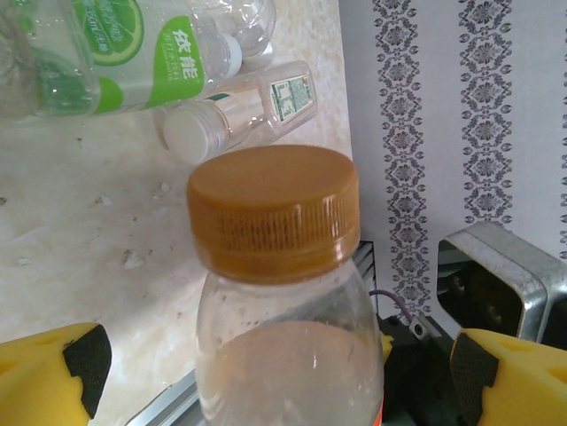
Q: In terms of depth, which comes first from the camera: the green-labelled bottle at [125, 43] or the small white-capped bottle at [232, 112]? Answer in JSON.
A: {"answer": "green-labelled bottle"}
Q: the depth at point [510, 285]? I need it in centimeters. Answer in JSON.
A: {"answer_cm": 12.5}
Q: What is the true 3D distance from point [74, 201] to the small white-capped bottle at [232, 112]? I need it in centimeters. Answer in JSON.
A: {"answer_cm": 11.9}
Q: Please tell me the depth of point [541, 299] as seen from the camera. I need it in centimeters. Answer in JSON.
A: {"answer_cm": 12.0}
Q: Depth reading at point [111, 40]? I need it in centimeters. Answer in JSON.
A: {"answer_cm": 15.4}
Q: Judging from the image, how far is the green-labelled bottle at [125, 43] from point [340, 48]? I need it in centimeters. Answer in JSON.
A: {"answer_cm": 48.2}
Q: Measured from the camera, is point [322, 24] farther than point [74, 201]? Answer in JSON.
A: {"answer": true}
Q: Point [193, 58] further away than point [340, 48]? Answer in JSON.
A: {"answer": false}
